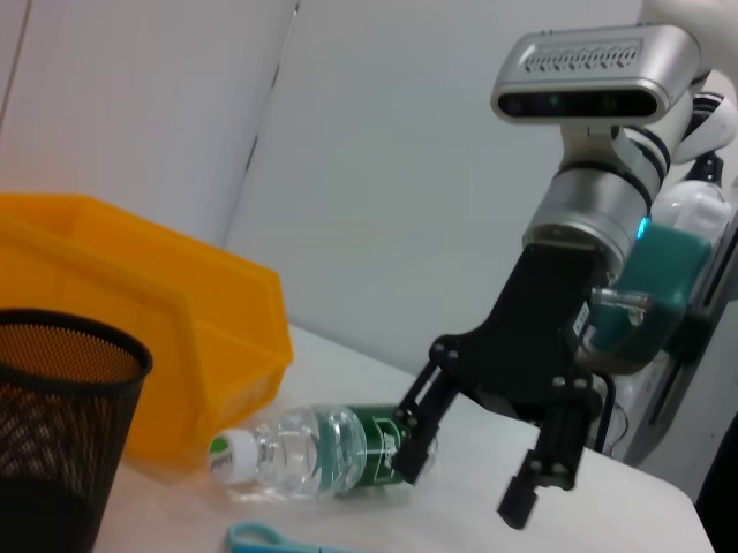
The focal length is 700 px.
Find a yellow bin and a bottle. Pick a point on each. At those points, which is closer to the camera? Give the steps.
Yellow bin: at (203, 308), depth ≈ 55.8 cm
Bottle: at (321, 449), depth ≈ 46.2 cm
Compare the depths: 46.2 < 55.8
Closer: bottle
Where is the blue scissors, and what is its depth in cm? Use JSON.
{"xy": [247, 536], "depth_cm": 40.7}
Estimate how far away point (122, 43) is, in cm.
56.1
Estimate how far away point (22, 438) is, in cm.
30.3
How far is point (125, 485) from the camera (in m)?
0.42
